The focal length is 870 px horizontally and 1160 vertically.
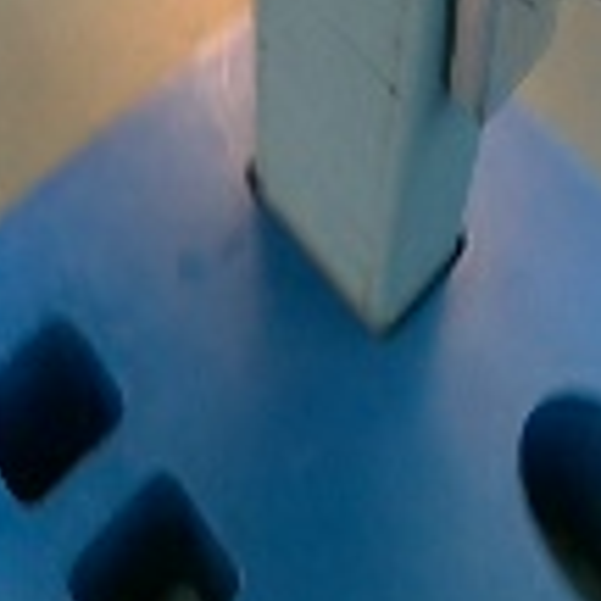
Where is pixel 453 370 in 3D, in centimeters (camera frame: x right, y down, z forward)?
(3.0, 1.0, 17.2)

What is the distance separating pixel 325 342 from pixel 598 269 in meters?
0.059

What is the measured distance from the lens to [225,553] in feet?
0.517

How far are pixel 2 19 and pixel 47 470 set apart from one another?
0.402 ft

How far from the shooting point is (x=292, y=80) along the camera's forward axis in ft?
0.487

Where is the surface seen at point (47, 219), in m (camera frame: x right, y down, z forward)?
(-0.052, -0.013, 0.181)

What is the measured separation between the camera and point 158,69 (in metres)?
0.261

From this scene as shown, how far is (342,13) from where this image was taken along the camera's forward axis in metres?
0.129

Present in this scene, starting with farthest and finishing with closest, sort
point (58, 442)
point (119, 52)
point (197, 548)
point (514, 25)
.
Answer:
point (119, 52)
point (58, 442)
point (197, 548)
point (514, 25)

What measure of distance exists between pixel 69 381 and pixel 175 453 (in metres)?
0.034

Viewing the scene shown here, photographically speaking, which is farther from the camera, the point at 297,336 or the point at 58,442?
the point at 58,442

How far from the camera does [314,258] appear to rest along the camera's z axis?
0.175 m

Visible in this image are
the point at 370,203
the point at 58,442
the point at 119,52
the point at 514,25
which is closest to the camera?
the point at 514,25

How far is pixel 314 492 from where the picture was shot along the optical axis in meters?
0.161

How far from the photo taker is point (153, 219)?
18.2 cm

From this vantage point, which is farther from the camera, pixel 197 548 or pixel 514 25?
pixel 197 548

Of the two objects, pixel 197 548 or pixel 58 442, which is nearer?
pixel 197 548

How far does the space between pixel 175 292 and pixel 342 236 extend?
36 millimetres

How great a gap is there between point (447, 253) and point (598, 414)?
3.8 centimetres

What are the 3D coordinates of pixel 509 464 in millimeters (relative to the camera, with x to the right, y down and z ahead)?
(39, 23, 164)

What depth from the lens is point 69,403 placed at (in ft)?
0.620

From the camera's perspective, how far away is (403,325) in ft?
0.574

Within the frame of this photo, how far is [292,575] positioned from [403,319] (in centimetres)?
4.4
